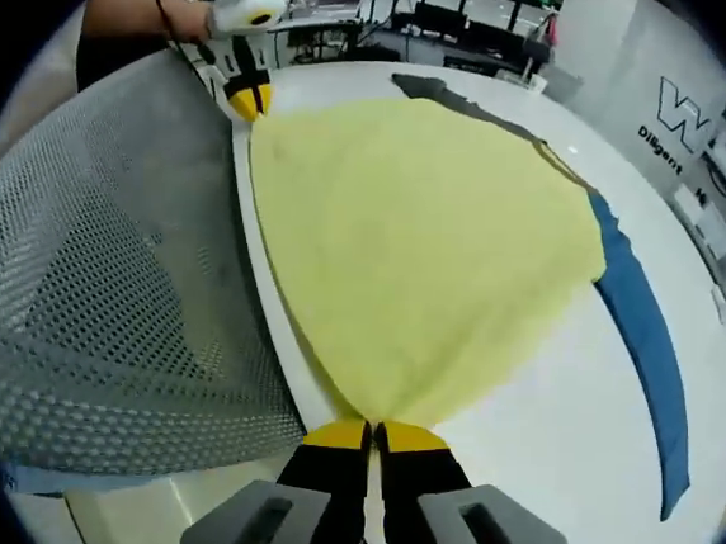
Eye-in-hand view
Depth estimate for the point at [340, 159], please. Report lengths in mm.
231 mm.
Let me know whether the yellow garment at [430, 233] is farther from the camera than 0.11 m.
Yes.
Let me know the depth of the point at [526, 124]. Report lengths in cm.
38.9 cm.
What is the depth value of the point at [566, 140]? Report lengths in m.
0.409 m.
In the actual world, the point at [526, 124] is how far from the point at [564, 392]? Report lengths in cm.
48.5 cm.
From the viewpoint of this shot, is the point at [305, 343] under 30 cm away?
Yes.
